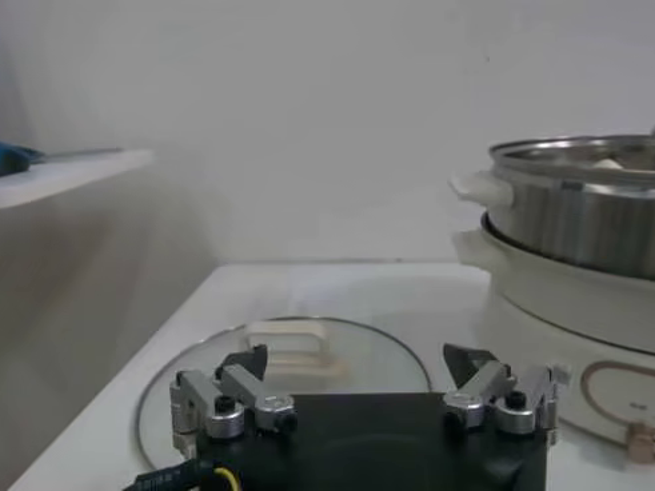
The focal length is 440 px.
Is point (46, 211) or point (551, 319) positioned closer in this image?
point (551, 319)

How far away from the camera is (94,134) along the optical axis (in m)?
0.746

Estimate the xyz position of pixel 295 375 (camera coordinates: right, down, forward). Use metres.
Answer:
(-0.032, 0.130, 0.439)

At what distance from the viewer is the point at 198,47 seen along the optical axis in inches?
27.29

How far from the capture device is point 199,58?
0.698m

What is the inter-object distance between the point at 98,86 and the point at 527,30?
67.9 cm

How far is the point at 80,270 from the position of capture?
817 mm

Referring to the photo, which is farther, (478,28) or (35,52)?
(35,52)

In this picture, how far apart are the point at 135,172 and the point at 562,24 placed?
714 millimetres

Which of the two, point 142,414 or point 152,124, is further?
point 152,124

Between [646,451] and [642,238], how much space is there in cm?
15.6

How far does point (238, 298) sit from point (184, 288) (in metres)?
0.209

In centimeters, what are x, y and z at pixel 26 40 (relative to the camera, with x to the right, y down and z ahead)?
(-48.6, -32.9, 71.1)

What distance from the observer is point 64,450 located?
36.7 centimetres

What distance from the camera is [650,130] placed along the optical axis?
675 millimetres

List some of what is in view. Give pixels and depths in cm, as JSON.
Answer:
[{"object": "cover", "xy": [290, 350], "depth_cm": 42.3}]

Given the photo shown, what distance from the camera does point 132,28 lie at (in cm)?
69.3

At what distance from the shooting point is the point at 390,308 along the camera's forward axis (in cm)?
59.1
